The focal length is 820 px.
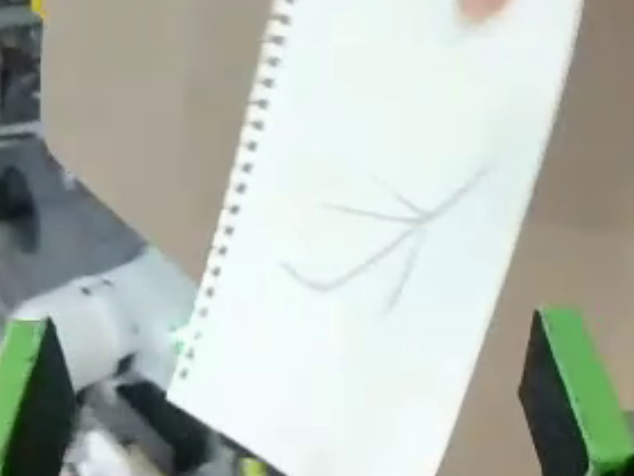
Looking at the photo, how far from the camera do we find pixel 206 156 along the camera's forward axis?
682mm

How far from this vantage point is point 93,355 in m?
0.850

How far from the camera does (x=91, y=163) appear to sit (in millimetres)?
843

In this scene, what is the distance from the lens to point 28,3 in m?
2.414

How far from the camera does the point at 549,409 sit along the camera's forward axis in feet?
0.404

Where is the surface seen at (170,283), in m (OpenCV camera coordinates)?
(-0.166, 0.053, 0.919)

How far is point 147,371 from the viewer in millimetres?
924

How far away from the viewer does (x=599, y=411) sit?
0.109 m

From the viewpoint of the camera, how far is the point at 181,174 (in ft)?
2.360

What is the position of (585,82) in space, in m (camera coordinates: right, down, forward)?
(0.143, -0.081, 0.414)

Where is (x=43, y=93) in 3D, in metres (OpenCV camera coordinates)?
(-0.312, -0.158, 0.887)

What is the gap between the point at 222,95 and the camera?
2.122ft
